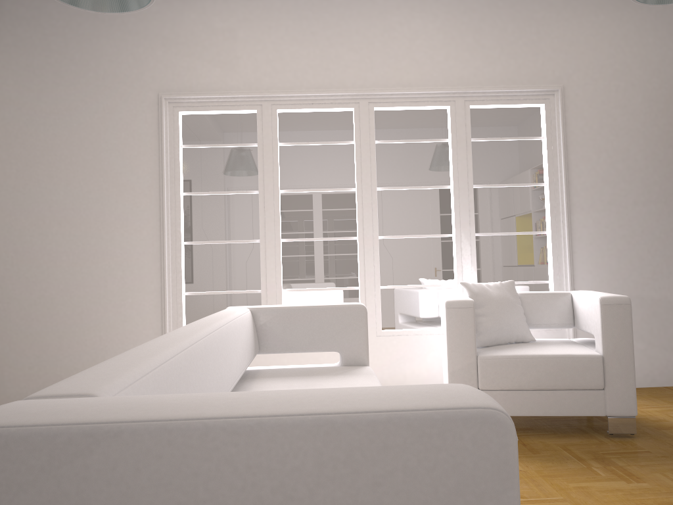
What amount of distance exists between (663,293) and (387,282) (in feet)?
7.52

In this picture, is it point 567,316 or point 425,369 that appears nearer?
point 567,316

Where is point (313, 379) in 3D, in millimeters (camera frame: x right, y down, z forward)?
(-111, 665, 2778)

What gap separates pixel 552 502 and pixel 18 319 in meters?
4.08

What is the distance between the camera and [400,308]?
4.79m

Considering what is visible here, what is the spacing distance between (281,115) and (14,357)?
288cm

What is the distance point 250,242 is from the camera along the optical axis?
4776mm

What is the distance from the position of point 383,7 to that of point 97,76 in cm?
242

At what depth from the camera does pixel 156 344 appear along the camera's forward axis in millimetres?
1622

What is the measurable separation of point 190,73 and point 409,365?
2.98 meters

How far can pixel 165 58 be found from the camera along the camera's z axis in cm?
478

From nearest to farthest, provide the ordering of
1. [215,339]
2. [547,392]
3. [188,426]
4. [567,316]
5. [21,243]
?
[188,426] → [215,339] → [547,392] → [567,316] → [21,243]

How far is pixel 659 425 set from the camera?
367 centimetres

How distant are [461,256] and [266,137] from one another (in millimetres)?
1875

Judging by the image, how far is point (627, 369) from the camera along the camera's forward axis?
3441 mm

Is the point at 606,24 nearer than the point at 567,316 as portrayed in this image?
No

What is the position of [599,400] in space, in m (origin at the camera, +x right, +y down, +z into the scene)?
(1.56, 0.95, 3.46)

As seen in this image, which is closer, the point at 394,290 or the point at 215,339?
the point at 215,339

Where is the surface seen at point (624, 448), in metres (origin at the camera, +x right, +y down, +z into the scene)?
(1.61, 1.16, 3.25)

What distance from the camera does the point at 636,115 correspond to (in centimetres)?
489

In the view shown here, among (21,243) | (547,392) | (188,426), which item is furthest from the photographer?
(21,243)

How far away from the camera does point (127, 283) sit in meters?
4.68

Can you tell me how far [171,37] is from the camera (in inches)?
188
